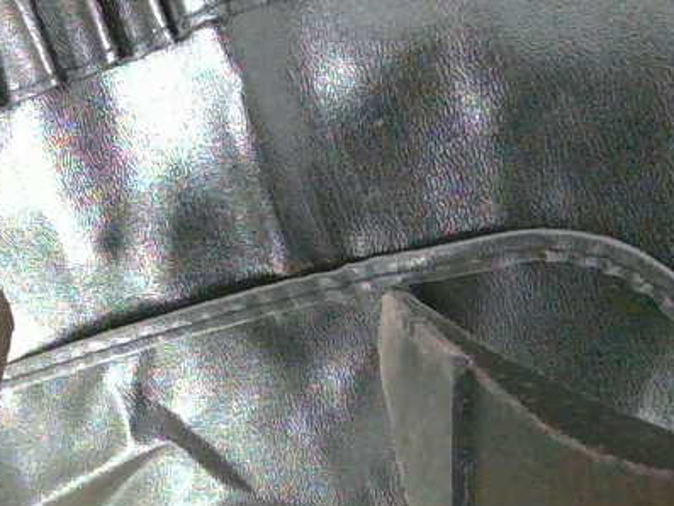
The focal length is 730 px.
Tell me whether pixel (x=404, y=377) is closer to the camera than pixel (x=185, y=289). Answer yes or no. yes
What distance separates pixel (x=544, y=289) from the camera (m)? 0.146 metres
Estimate how far from the lens pixel (x=131, y=281) is. In m, please. 0.167 metres
